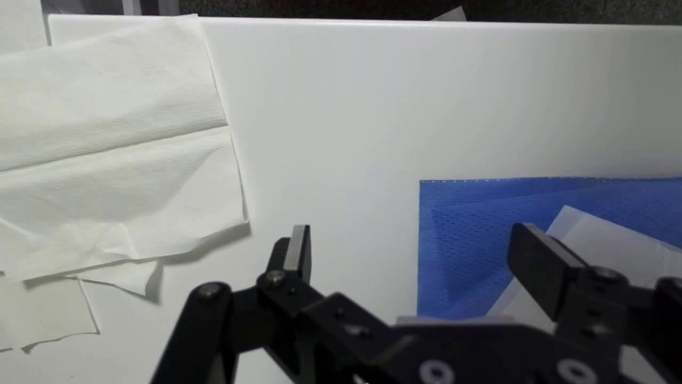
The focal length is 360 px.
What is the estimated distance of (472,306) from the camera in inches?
10.43

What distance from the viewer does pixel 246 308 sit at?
0.363 feet

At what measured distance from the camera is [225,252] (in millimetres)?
273

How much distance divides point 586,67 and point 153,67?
0.896ft

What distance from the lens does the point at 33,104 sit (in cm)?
25.2

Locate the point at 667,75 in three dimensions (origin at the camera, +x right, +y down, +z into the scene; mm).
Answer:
(199, -69, 218)

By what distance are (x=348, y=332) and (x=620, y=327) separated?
64mm

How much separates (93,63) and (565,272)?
0.29 m

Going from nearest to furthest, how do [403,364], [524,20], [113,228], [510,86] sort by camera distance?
[403,364] < [510,86] < [113,228] < [524,20]

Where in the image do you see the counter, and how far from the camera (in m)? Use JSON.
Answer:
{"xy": [331, 122], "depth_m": 0.242}

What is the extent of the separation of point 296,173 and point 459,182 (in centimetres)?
11.0

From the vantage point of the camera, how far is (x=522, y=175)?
0.791ft

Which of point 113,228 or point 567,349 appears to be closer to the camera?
point 567,349

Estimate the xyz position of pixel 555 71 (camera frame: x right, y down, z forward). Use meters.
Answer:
(0.135, -0.073, 0.223)

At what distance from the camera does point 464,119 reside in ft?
0.77

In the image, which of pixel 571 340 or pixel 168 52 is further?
pixel 168 52

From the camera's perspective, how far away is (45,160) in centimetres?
26.3

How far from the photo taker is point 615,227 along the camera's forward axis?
215 millimetres
